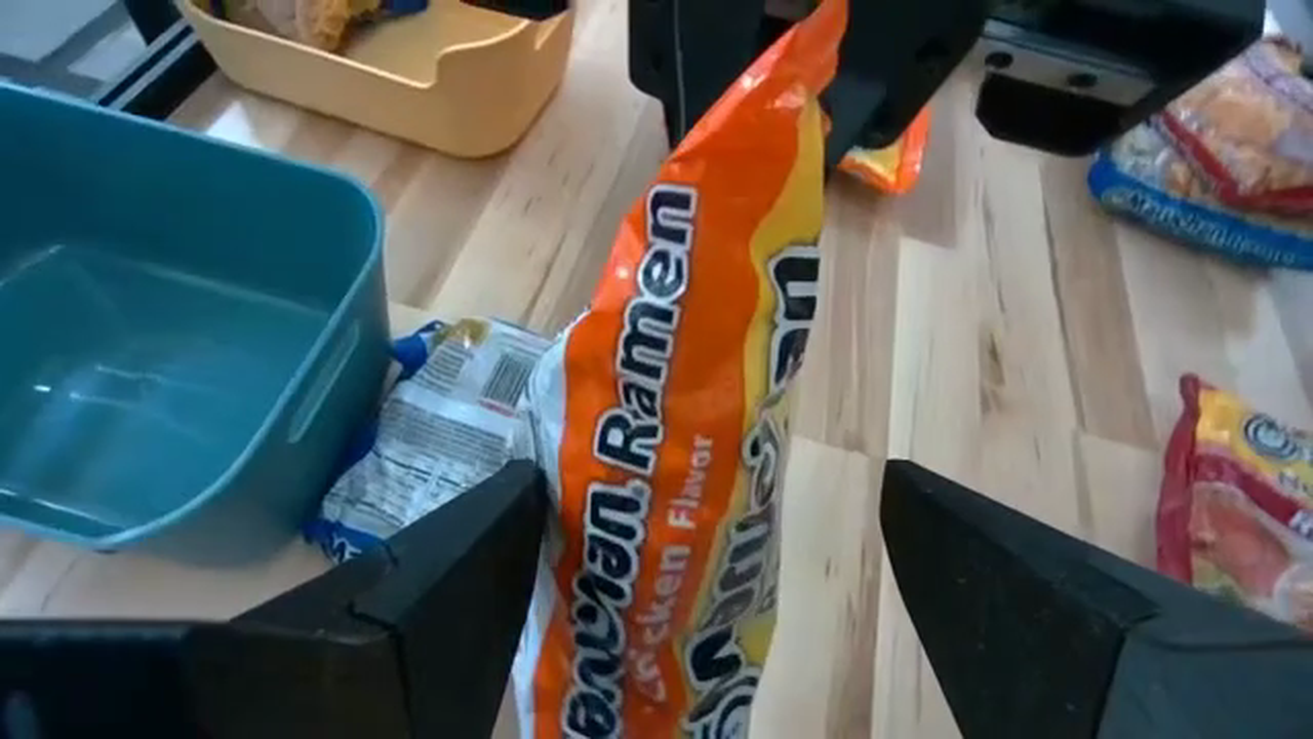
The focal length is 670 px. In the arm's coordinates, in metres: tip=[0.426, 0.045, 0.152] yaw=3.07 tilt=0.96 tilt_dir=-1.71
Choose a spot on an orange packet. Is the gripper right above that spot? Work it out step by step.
Orange packet: at (688, 391)
Where the gripper would land: (722, 491)
Error right in the picture ≈ -0.008 m
Error up in the picture ≈ 0.001 m
Picture right, in the arm's axes = (cos(yaw), sin(yaw)) = (cos(3.07), sin(3.07)) = (-0.997, 0.072)
Picture up, in the arm's axes = (-sin(yaw), cos(yaw)) = (-0.072, -0.997)
Move = error right * picture right + error up * picture up = -0.008 * (-0.997, 0.072) + 0.001 * (-0.072, -0.997) = (0.008, -0.002) m
Goal = tip + move = (0.426, 0.045) + (0.008, -0.002) = (0.434, 0.043) m
Length of the move = sqrt(0.008^2 + (-0.002)^2) = 0.008 m
Lined up (within 0.02 m)? 0.008 < 0.02, so yes
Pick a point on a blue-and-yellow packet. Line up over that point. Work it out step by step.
Blue-and-yellow packet: at (444, 411)
Where the gripper would land: (722, 491)
Error right in the picture ≈ -0.081 m
Error up in the picture ≈ 0.084 m
Picture right, in the arm's axes = (cos(yaw), sin(yaw)) = (cos(3.07), sin(3.07)) = (-0.997, 0.072)
Picture up, in the arm's axes = (-sin(yaw), cos(yaw)) = (-0.072, -0.997)
Move = error right * picture right + error up * picture up = -0.081 * (-0.997, 0.072) + 0.084 * (-0.072, -0.997) = (0.075, -0.090) m
Goal = tip + move = (0.426, 0.045) + (0.075, -0.090) = (0.501, -0.045) m
Length of the move = sqrt(0.075^2 + (-0.090)^2) = 0.117 m
Already lined up (within 0.02 m)? 0.117 >= 0.02, so no
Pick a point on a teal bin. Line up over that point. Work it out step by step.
Teal bin: at (124, 391)
Where the gripper would land: (722, 491)
Error right in the picture ≈ -0.219 m
Error up in the picture ≈ 0.102 m
Picture right, in the arm's axes = (cos(yaw), sin(yaw)) = (cos(3.07), sin(3.07)) = (-0.997, 0.072)
Picture up, in the arm's axes = (-sin(yaw), cos(yaw)) = (-0.072, -0.997)
Move = error right * picture right + error up * picture up = -0.219 * (-0.997, 0.072) + 0.102 * (-0.072, -0.997) = (0.211, -0.117) m
Goal = tip + move = (0.426, 0.045) + (0.211, -0.117) = (0.637, -0.072) m
Length of the move = sqrt(0.211^2 + (-0.117)^2) = 0.241 m
Already lined up (within 0.02 m)? 0.241 >= 0.02, so no
